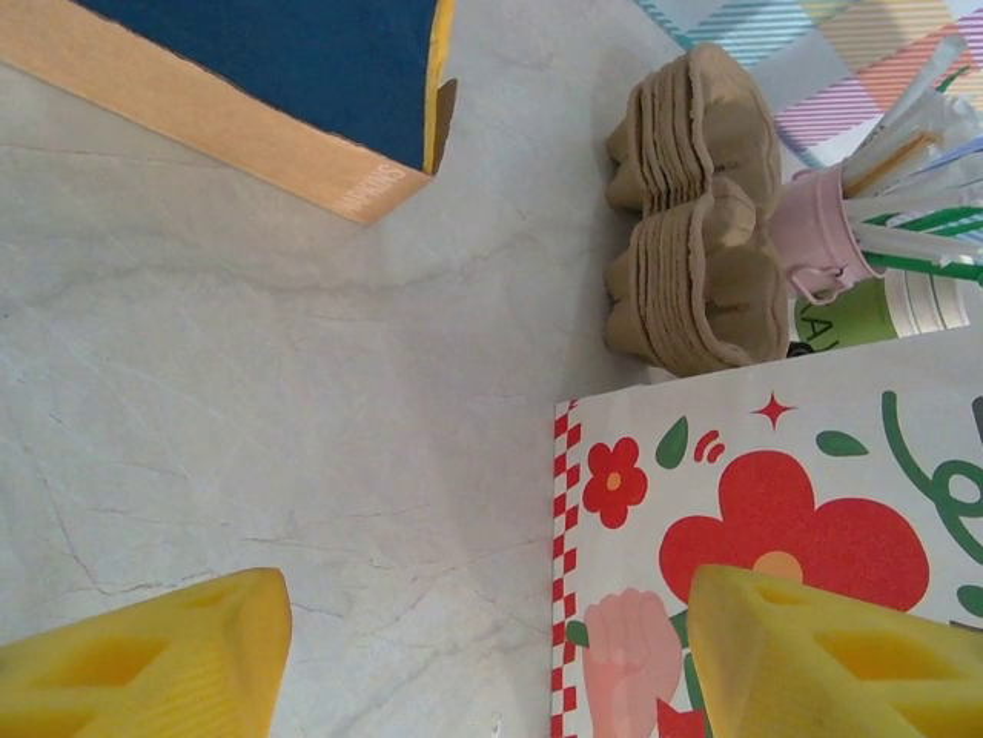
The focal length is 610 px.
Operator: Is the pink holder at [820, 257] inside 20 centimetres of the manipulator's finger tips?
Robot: No.
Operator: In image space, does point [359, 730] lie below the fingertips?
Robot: Yes.
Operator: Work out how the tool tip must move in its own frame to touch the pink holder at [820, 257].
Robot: Right 24.8 centimetres, down 4.6 centimetres and forward 36.2 centimetres.
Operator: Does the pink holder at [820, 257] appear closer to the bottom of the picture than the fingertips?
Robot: No.
